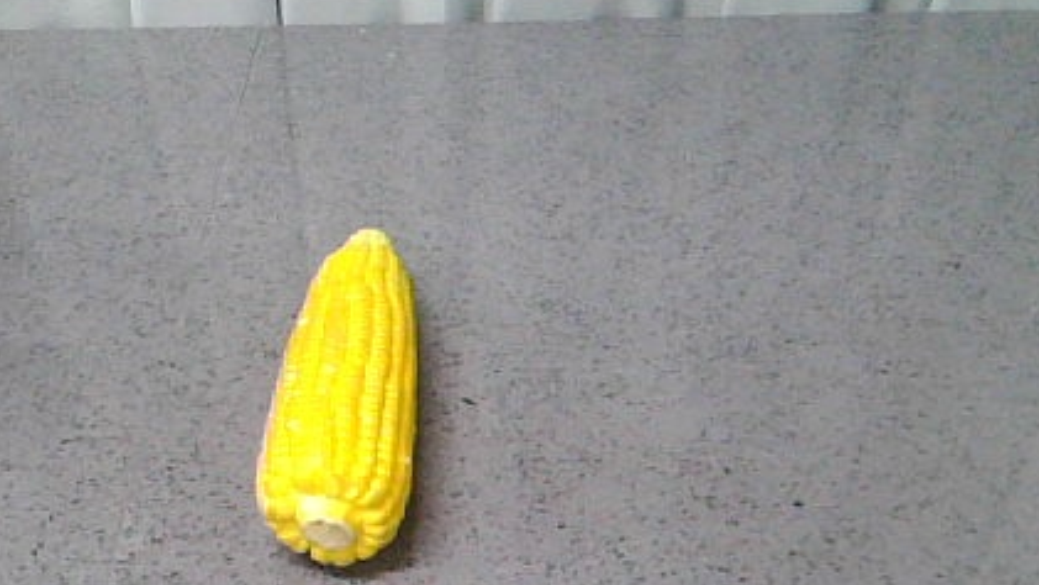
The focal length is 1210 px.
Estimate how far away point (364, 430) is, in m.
0.40
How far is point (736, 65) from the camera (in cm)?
68.4
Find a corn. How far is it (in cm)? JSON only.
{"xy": [344, 408], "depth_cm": 40.4}
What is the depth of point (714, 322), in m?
0.51
